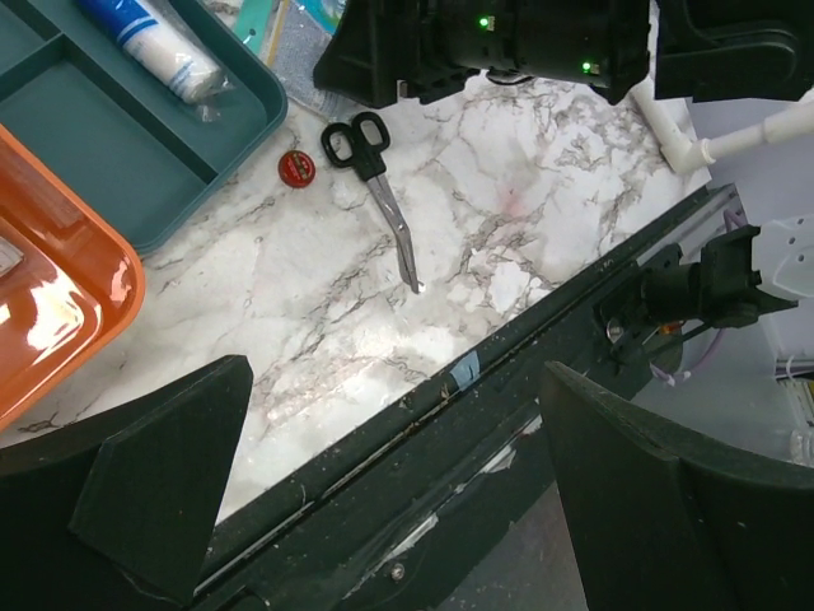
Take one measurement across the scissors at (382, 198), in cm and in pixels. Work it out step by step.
True span ≈ 12.5 cm
Endpoints: (349, 125), (416, 273)
Span in pixels = √((416 - 349)² + (273 - 125)²) = 162 px
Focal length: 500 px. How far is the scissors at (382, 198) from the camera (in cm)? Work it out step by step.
Distance from the camera = focal length · true span / span in pixels = 500 · 12.5 / 162 = 38.6 cm
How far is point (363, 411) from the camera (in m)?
0.368
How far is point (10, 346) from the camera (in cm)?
25.5
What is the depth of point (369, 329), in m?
0.378
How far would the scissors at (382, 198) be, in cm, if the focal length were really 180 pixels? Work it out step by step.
Distance from the camera = focal length · true span / span in pixels = 180 · 12.5 / 162 = 13.9 cm
